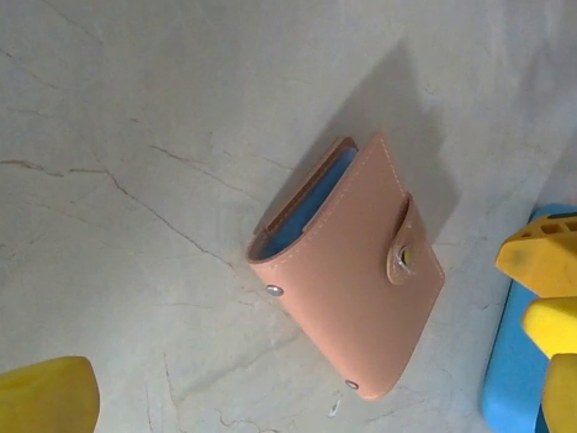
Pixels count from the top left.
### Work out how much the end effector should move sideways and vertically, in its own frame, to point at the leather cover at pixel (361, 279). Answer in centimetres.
1.9 to the right, 4.5 down

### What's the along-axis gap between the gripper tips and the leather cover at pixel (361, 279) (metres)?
0.096

